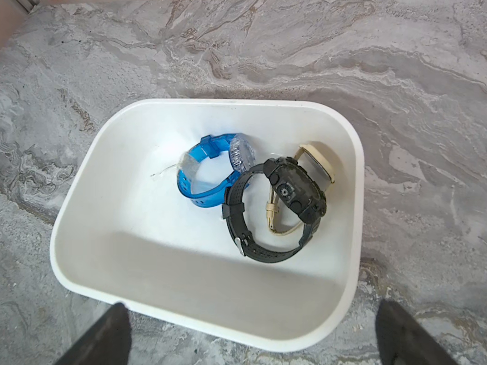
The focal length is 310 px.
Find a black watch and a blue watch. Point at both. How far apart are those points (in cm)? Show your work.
Black watch: at (300, 193), depth ≈ 22.1 cm
Blue watch: at (233, 143), depth ≈ 28.5 cm
Offset across the image ≈ 6.2 cm
Depth offset = 28.5 − 22.1 = 6.4 cm
Distance = √(offset across the image² + depth offset²) = √(6.2² + 6.4²) = 8.9 cm
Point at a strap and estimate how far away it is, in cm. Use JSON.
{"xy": [233, 208], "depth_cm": 26.0}
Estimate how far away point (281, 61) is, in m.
0.372
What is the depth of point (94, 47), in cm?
49.6
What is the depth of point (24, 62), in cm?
53.4
